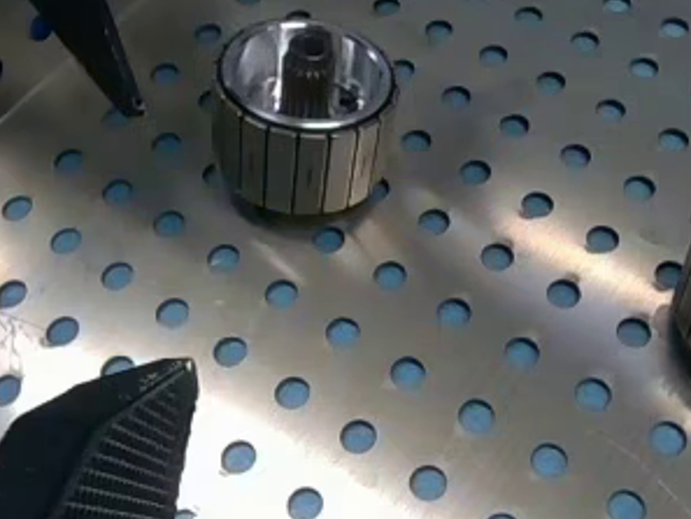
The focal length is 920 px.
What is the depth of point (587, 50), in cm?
23.8
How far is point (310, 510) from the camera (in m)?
0.173
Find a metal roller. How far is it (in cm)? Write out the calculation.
Position in the image: (305, 89)
Edge pixels: (294, 212), (312, 22)
Apparent size = sqrt((312 - 294)**2 + (212 - 22)**2) = 191 px
Real size ~ 4.0 cm
Depth = focal length * real size / apparent size = 920 * 4.0 / 191 = 19.3 cm
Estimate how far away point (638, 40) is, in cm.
23.8
